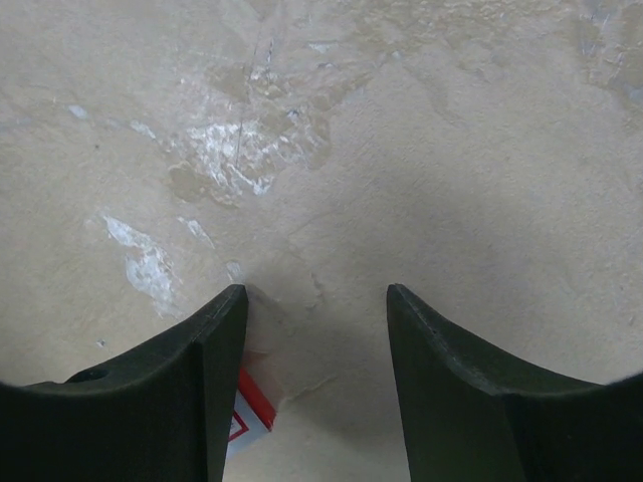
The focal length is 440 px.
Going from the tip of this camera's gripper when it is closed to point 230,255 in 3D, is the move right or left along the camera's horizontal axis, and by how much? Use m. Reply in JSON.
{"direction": "left", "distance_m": 0.030}

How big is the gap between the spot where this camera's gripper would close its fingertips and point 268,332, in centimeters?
2.3

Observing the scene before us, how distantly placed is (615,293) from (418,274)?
0.070 m

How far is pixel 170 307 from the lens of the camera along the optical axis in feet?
0.506

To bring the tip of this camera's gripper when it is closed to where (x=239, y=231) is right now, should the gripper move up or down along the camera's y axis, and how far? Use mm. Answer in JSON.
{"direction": "up", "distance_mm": 21}

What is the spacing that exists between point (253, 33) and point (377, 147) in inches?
2.16

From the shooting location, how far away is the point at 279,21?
0.143 metres

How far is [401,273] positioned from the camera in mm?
152

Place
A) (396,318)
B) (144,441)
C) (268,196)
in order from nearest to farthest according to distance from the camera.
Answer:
(144,441), (396,318), (268,196)

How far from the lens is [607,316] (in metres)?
0.153

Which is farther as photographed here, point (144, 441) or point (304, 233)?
point (304, 233)

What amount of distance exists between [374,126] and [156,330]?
10.5cm

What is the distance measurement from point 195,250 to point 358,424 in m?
0.086

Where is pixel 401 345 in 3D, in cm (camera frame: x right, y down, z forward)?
(2.2, 2.9, 12.2)

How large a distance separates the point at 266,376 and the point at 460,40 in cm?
13.2

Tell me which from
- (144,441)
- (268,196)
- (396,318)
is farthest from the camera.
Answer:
(268,196)

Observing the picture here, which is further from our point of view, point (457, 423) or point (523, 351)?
point (523, 351)

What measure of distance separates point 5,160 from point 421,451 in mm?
160

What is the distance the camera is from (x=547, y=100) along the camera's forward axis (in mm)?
144

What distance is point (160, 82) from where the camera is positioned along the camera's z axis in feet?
0.477

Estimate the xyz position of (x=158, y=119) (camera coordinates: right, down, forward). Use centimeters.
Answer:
(-5.5, -4.1, 14.7)

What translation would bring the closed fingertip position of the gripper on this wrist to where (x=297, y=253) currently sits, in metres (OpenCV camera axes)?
(-0.006, -0.013, 0.002)

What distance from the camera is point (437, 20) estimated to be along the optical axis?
14.2 centimetres

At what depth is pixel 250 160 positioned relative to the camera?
0.485 feet

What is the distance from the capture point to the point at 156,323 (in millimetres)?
155

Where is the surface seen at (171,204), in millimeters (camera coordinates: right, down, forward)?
(-52, -13, 150)

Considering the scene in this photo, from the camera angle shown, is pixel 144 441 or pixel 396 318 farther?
pixel 396 318
